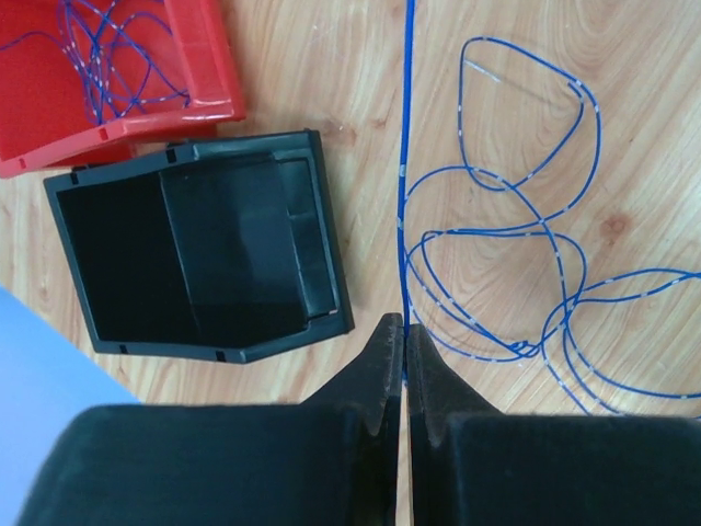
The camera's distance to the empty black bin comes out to 36.2 cm.
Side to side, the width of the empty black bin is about 11.8 cm.
